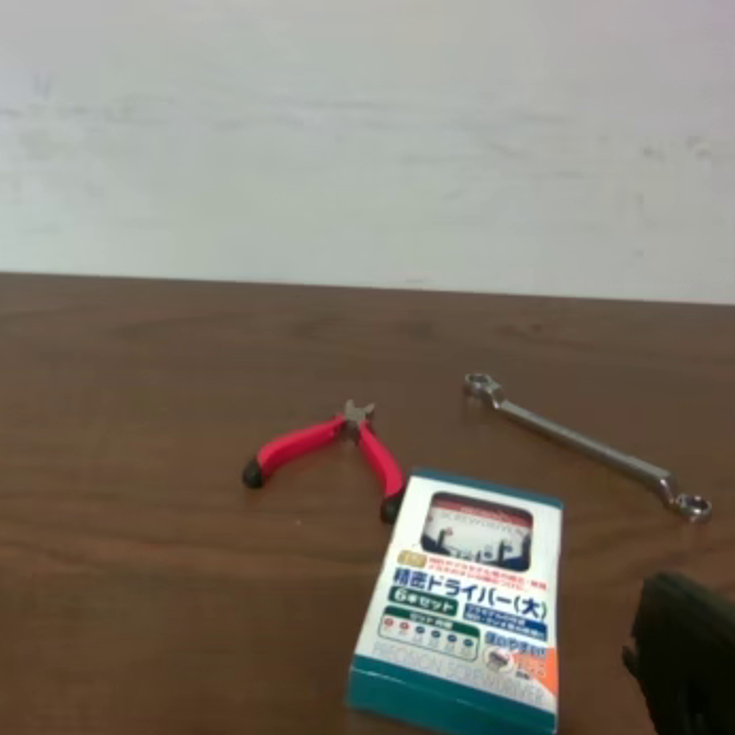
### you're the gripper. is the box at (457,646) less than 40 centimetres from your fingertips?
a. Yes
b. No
a

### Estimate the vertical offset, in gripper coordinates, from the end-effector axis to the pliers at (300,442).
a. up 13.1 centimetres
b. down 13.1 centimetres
b

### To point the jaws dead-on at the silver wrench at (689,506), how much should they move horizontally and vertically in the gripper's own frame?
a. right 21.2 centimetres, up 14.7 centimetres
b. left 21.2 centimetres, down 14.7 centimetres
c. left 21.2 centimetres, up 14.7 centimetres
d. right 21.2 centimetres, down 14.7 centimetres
d

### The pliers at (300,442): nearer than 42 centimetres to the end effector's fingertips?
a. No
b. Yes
b

